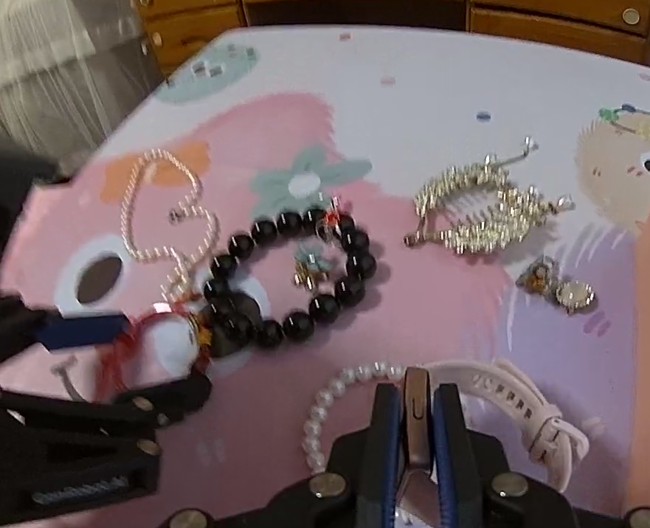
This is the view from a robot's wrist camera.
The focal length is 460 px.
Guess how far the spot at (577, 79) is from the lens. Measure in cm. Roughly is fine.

about 31 centimetres

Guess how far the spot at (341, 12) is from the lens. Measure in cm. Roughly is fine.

about 83 centimetres

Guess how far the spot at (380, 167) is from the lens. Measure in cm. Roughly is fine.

about 28 centimetres

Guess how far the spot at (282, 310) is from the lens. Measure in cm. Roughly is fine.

about 23 centimetres

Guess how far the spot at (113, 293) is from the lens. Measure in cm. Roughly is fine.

about 27 centimetres

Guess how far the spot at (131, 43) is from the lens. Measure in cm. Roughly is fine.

about 110 centimetres

